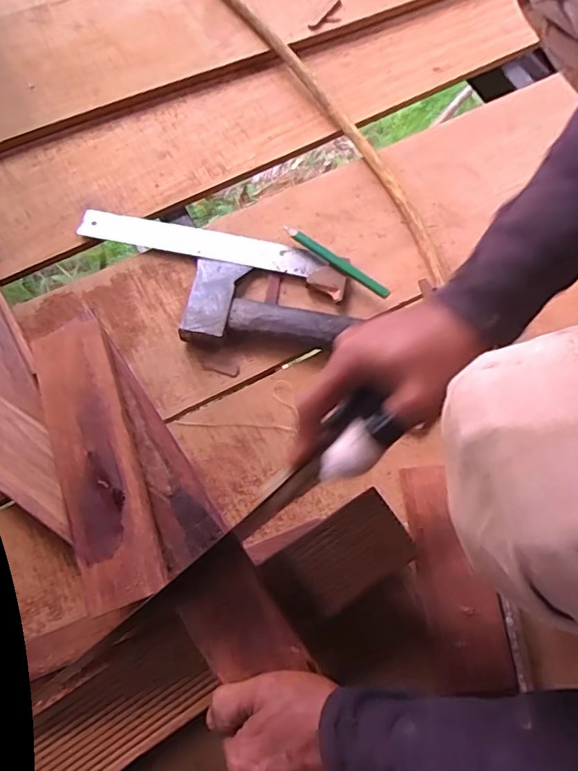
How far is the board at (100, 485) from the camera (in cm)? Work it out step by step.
Edge pixels: (61, 326), (133, 603)
Real size ≈ 23.7 cm
Size in pixels = sqrt((133 - 61)^2 + (603 - 326)^2) = 286 px
Focal length ≈ 540 px
Distance from the camera = focal length * real size / size in pixels = 540 * 23.7 / 286 = 44.7 cm
